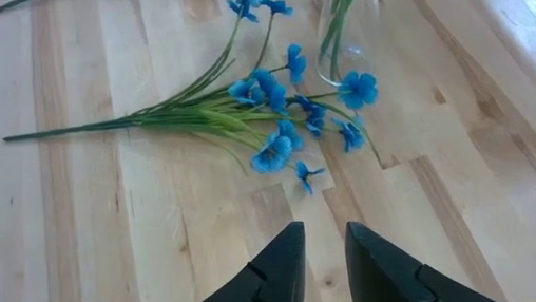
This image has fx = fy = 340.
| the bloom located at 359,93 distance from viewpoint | 32.4 centimetres. |
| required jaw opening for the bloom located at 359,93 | 3.6 centimetres. |
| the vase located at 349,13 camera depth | 28.8 centimetres. |
